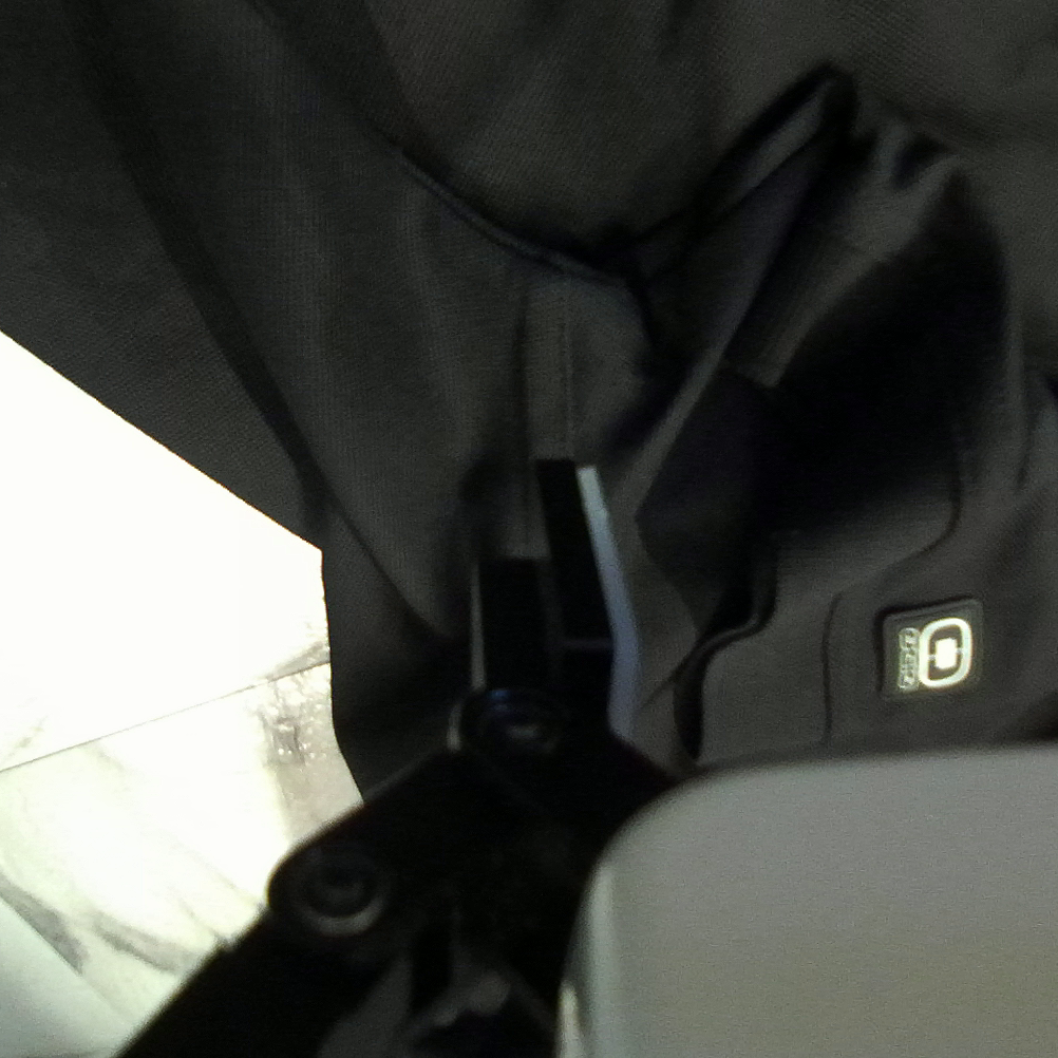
Query: Is the dark cloth near (x=884, y=224)'s pixel x-coordinate greater than half the image width?
Result: Yes
Query: Suppose the image is cut down the middle and the two halves trade places. Would the part of the dark cloth near (x=884, y=224) then sit in the right-hand half?
Result: No
